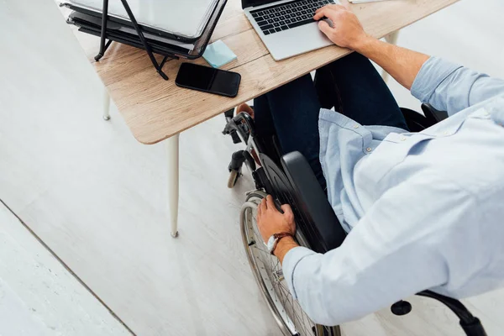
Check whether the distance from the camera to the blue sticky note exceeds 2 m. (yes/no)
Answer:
No
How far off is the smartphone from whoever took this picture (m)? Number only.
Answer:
1.175
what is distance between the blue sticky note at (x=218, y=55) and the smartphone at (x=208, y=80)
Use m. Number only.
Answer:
0.078
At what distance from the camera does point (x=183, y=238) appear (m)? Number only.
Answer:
1.606
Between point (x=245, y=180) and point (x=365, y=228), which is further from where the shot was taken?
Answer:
point (x=245, y=180)
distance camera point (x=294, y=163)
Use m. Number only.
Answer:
1.055
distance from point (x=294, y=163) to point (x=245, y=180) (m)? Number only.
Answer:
0.679
